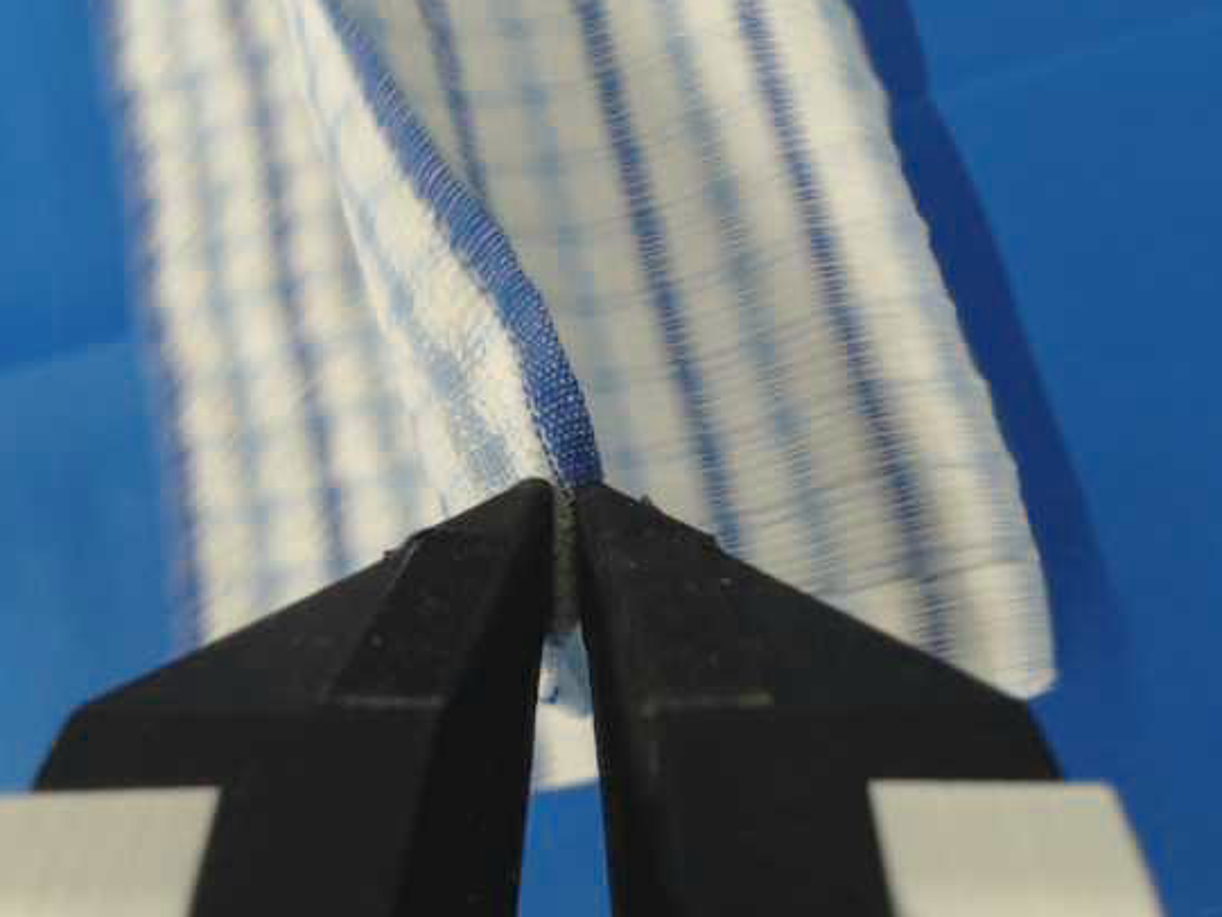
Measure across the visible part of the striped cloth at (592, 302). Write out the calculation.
Physical size: about 14.3 cm
Edges: (143, 302), (949, 302)
Size in the image = 949 - 143 = 806 px
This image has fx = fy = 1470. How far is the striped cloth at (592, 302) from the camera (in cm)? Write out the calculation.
Distance from the camera = focal length * physical size / size in the image = 1470 * 14.3 / 806 = 26.1 cm
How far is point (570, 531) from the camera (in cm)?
14.3
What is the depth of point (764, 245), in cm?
23.7
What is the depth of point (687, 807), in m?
0.08
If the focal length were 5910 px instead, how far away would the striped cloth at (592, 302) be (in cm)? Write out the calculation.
Distance from the camera = focal length * physical size / size in the image = 5910 * 14.3 / 806 = 104.9 cm
